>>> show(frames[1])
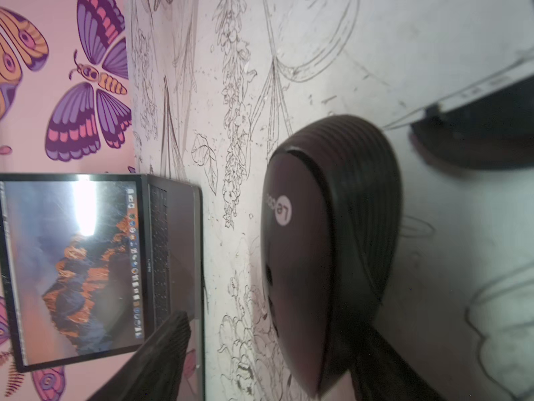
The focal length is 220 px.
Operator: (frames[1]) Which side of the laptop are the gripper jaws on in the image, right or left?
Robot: right
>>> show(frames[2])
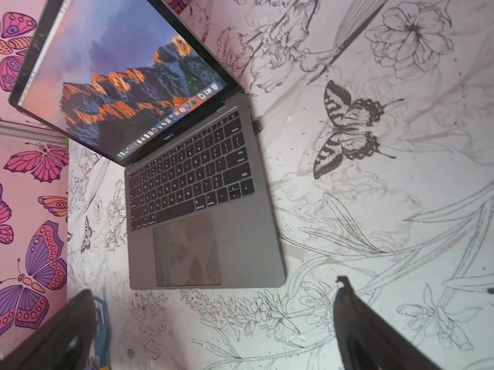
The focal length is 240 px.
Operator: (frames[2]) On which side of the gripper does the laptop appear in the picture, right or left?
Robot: left
